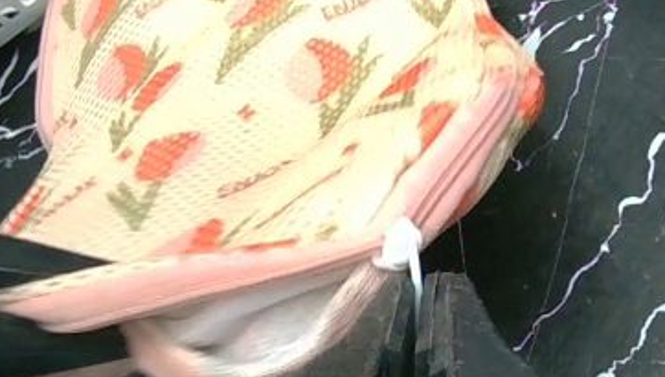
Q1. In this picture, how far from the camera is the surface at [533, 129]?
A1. 0.268 meters

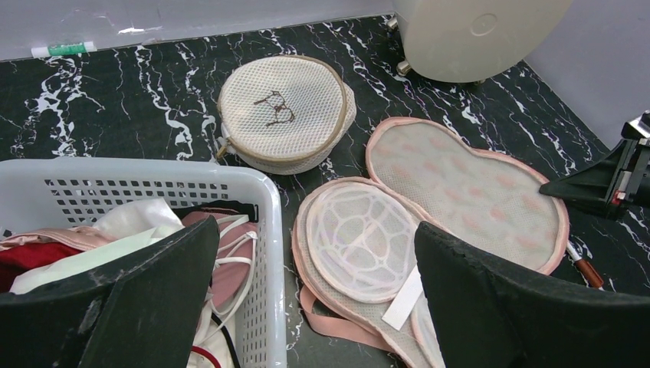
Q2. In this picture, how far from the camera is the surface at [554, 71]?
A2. 0.703 meters

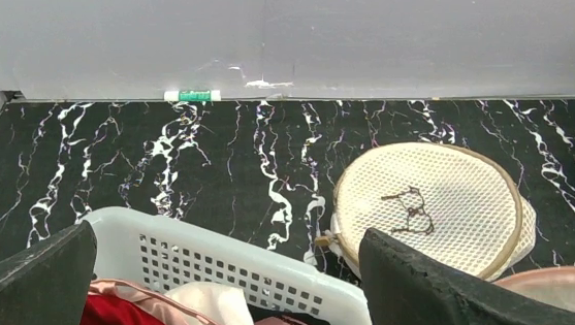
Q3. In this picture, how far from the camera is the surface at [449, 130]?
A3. 0.608 meters

